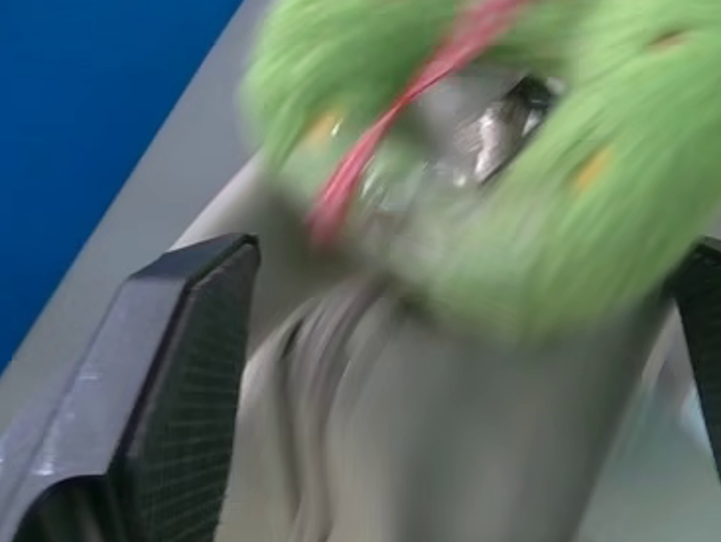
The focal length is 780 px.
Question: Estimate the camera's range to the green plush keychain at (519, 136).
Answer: Somewhere near 89 millimetres.

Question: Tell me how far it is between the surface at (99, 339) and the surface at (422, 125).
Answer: approx 46 millimetres

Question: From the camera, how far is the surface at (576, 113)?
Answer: Looks like 82 millimetres.

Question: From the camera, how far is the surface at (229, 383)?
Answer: 89 millimetres or so.

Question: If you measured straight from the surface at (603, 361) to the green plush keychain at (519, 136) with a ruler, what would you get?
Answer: Around 30 millimetres.

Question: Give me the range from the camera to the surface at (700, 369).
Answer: Somewhere near 90 millimetres.

